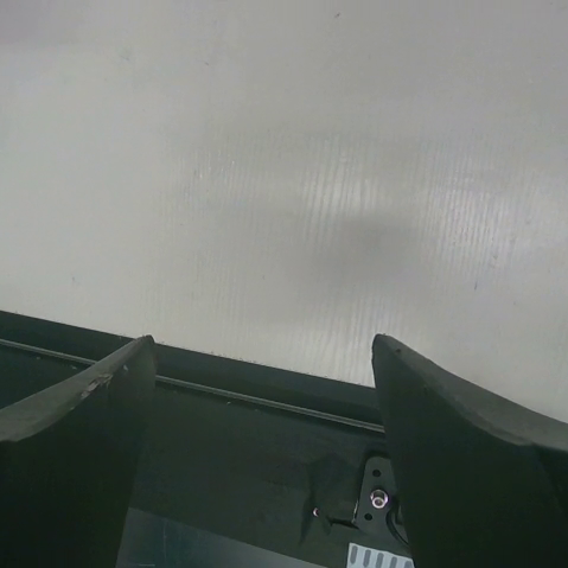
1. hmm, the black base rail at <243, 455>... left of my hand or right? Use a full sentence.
Relative to the gripper, the black base rail at <243, 455> is on the left.
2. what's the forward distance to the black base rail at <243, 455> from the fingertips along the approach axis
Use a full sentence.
Counting only the direction the gripper points, the black base rail at <243, 455> is ahead of the jaw tips by 60 millimeters.
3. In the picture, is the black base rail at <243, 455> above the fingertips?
No.
